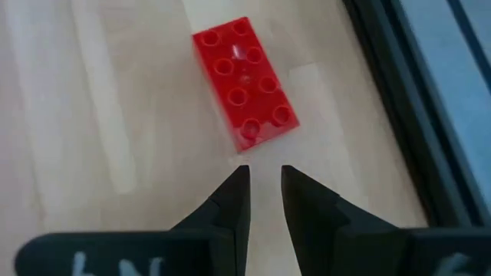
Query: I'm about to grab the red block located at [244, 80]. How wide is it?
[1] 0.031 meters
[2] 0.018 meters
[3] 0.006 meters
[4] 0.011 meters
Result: 1
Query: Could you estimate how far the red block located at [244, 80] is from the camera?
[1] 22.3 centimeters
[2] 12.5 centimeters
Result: 2
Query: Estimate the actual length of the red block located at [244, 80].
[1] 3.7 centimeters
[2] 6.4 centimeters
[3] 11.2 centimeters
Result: 2
